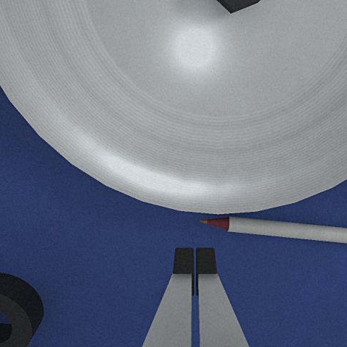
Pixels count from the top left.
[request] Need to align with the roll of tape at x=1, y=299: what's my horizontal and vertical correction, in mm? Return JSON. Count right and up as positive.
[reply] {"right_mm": -127, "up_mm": -62}
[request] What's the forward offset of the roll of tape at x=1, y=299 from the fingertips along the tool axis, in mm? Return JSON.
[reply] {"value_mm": 45}
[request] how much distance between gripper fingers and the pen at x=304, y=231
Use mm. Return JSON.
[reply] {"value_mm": 92}
